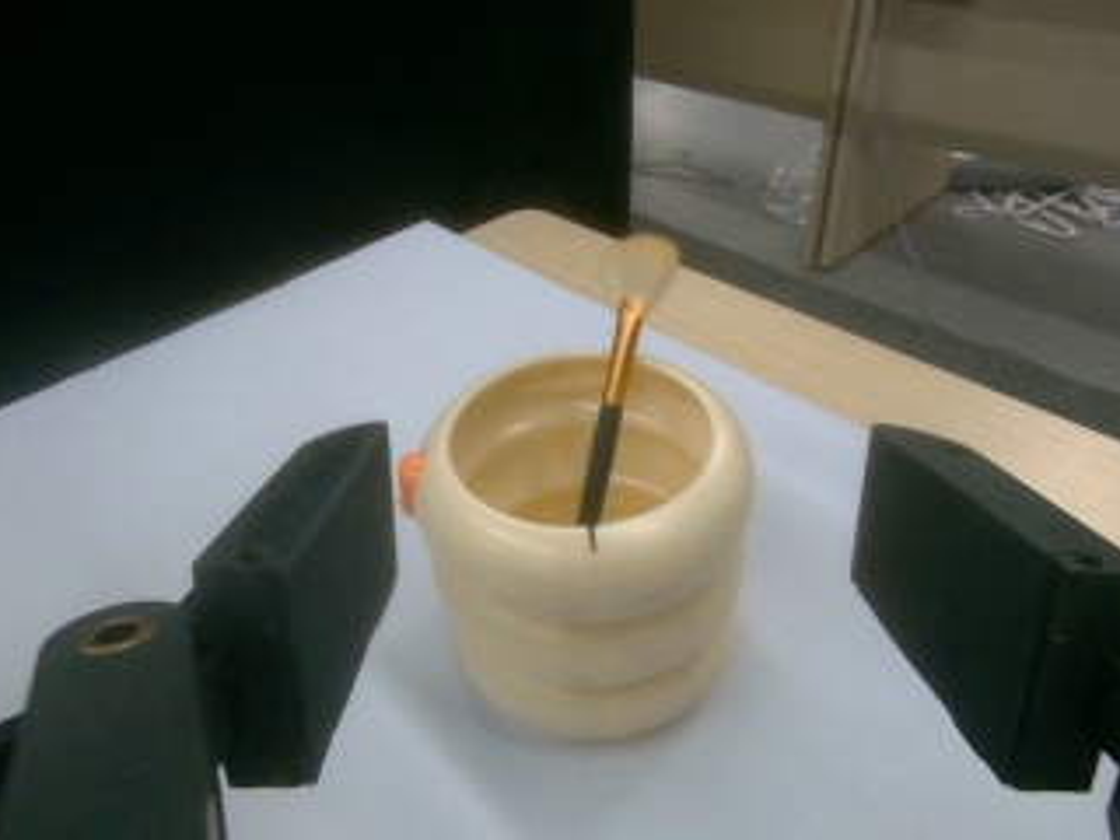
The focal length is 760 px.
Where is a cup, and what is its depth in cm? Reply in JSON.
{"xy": [596, 561], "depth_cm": 19.6}
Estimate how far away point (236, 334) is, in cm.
47.1
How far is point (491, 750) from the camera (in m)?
0.26
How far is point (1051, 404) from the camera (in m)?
1.44
